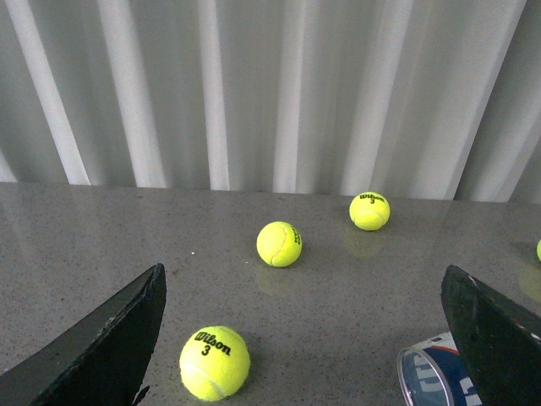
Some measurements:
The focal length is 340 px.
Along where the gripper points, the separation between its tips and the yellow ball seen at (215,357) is 4.9 in.
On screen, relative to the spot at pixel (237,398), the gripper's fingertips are higher.
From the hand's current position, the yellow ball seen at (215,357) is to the left.
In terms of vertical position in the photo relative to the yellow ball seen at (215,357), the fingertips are further up.
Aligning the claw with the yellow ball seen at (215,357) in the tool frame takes 2.3 in to the left and 8.1 in down.
